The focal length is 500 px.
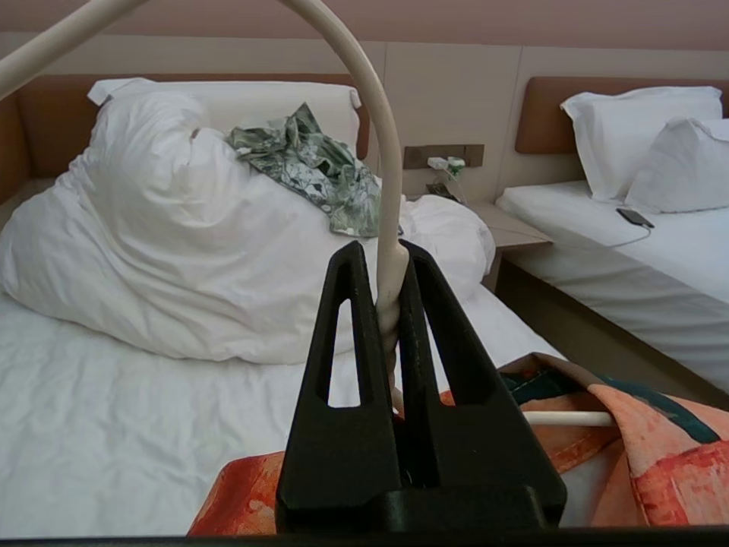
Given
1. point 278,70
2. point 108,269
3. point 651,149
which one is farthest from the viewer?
point 651,149

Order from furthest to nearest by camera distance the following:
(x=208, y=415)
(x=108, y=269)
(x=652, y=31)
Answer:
(x=652, y=31) → (x=108, y=269) → (x=208, y=415)

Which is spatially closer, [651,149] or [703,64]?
[651,149]

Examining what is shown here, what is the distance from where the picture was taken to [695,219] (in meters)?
1.774

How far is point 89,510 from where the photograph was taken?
1.989ft

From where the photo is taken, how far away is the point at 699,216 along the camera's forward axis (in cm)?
180.8

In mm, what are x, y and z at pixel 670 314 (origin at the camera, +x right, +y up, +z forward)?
(849, -114, 1413)

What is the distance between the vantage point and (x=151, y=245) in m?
0.895

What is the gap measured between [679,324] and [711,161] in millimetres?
738

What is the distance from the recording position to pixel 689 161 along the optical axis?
1.758 meters

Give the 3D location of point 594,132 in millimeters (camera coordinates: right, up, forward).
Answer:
(862, 528, 1907)

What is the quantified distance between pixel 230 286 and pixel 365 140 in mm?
1043

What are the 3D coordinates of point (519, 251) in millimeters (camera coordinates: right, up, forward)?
(586, 80, 1913)

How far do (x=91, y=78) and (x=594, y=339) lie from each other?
5.825ft

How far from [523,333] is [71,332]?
0.908 meters

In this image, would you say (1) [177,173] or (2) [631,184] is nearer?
(1) [177,173]

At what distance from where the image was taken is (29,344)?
89.4 centimetres

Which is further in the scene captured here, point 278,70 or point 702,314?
point 278,70

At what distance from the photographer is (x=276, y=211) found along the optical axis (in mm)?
894

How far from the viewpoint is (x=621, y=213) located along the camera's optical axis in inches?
69.87

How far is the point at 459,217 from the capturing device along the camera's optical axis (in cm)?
128.3

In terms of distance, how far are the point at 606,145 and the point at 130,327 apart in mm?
1755

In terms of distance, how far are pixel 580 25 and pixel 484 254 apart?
128.0 cm
